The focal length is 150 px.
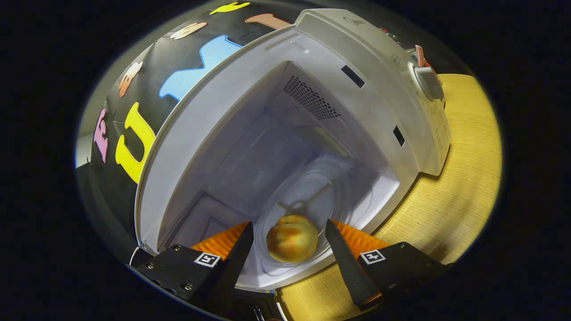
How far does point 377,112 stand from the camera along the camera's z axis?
0.10 m

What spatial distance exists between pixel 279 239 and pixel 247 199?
7.68 inches

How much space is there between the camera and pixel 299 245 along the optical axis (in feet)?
0.43

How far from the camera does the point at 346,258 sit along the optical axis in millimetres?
77

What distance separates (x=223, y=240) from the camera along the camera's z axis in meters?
0.10

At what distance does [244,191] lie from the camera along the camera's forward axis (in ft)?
1.00

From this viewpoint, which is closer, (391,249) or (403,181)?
(391,249)

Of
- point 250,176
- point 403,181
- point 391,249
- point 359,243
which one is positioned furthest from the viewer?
point 250,176

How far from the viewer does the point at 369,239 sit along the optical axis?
0.09 metres

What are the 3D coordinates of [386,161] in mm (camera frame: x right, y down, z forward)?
(93, -6, 117)

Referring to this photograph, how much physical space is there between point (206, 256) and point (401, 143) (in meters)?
0.19

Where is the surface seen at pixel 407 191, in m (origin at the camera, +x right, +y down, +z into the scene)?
(0.160, 0.038, 0.146)

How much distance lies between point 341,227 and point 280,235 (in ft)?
0.21

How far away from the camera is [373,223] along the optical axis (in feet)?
0.43

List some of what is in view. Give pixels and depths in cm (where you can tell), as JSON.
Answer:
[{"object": "vent grille", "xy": [310, 98]}, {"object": "wooden table", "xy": [464, 179]}, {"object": "round knob", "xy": [428, 82]}, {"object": "food", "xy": [292, 243], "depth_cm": 13.2}, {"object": "glass turntable", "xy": [312, 200]}]

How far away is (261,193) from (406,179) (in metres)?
0.28

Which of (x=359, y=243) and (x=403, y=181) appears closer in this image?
(x=359, y=243)

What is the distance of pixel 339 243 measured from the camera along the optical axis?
0.10 meters
